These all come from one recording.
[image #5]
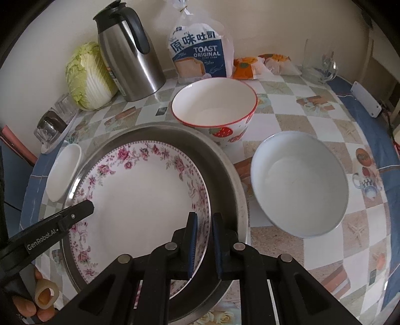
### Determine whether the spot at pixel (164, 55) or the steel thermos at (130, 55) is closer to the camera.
the steel thermos at (130, 55)

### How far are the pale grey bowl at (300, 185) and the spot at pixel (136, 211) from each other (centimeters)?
around 19.2 centimetres

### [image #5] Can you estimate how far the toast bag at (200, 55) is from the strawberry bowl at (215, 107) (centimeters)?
around 13.3 centimetres

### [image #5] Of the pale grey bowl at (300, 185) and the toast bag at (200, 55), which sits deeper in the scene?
the toast bag

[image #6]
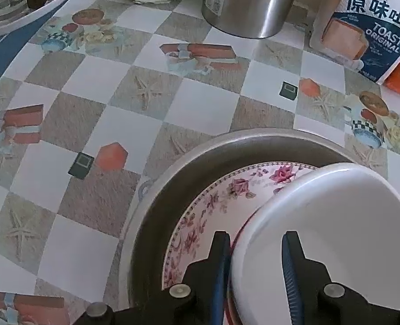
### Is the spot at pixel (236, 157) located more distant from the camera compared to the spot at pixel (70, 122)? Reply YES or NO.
NO

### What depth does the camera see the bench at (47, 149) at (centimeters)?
around 24.9 centimetres

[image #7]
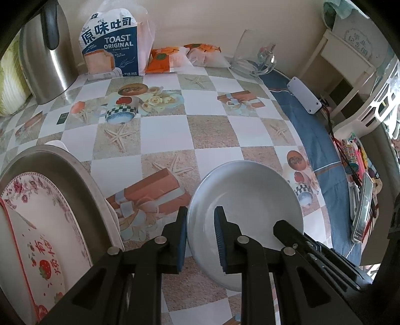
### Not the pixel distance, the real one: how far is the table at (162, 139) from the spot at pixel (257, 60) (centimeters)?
around 29.9 centimetres

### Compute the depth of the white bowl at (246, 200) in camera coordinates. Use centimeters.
around 15.4 centimetres

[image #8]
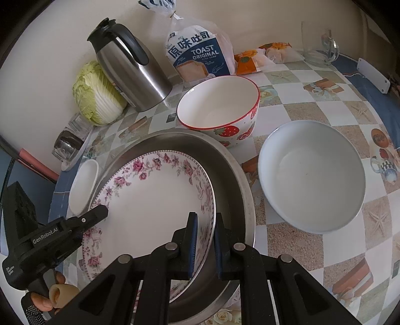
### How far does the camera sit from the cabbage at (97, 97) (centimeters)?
around 30.1 centimetres

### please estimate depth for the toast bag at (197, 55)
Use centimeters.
around 23.7 centimetres

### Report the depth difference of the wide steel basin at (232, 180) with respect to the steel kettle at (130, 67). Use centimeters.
around -12.7 centimetres

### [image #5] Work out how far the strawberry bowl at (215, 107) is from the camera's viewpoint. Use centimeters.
around 23.6 centimetres

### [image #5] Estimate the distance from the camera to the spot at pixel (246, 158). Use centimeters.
around 20.2 centimetres

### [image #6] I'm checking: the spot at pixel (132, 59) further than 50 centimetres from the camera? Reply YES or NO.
NO

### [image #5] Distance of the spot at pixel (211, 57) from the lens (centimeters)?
around 24.1 centimetres

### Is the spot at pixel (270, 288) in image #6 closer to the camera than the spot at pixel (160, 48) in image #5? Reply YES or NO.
YES

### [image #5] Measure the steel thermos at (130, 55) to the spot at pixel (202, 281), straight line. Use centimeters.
around 39.9 centimetres

